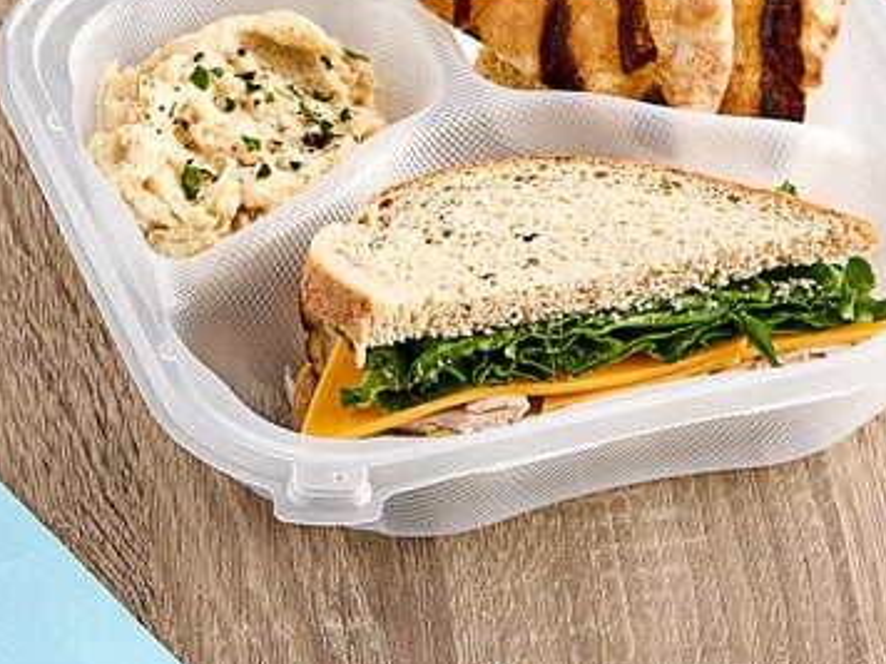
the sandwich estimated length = 13 cm
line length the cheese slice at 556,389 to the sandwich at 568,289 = 2 cm
